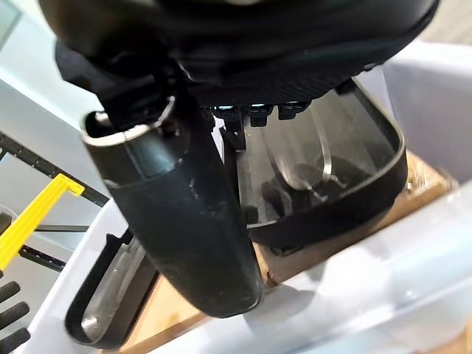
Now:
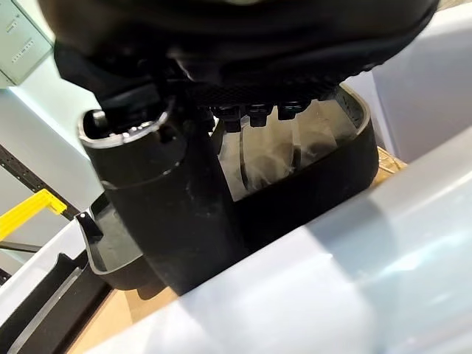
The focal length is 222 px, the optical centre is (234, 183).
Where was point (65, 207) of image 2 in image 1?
[83, 189]
